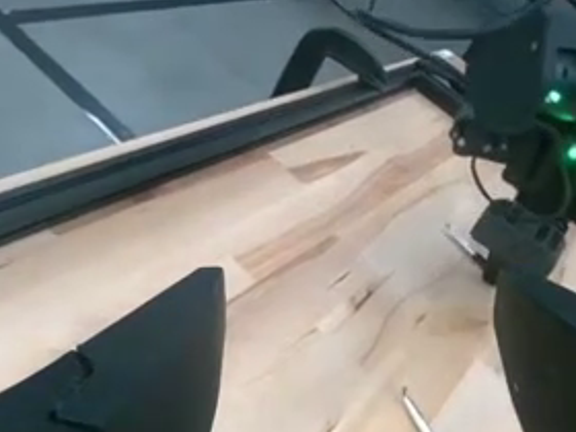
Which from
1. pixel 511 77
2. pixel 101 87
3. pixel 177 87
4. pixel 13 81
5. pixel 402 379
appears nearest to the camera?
pixel 511 77

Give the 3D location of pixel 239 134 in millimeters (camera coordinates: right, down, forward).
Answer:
(-37, -64, 521)

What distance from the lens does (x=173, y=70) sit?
2.256 meters

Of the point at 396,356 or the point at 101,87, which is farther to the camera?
the point at 101,87

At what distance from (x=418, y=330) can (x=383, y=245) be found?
78 millimetres

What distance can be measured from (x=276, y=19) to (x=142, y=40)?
78.9cm

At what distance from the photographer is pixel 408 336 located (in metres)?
0.439

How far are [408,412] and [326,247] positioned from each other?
131 mm

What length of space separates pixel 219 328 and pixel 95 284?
0.934ft

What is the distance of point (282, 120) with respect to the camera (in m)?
0.566

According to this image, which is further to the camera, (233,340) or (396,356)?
(396,356)

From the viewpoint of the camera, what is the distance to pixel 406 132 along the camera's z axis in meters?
0.665

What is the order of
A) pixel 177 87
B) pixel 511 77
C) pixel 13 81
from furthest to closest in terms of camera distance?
pixel 177 87, pixel 13 81, pixel 511 77

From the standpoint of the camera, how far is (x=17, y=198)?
1.228 ft

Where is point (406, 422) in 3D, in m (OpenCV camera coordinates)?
(0.068, 0.118, 0.384)

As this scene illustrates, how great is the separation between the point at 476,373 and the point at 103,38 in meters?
2.053

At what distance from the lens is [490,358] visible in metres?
0.456

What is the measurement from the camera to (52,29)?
2.137 meters

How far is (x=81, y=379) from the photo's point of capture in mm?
68

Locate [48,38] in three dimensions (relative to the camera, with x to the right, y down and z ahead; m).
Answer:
(-0.755, -0.563, 2.101)

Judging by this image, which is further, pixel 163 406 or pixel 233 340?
pixel 233 340

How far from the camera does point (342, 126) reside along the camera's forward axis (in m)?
0.616

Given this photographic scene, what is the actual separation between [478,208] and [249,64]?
2.002 meters
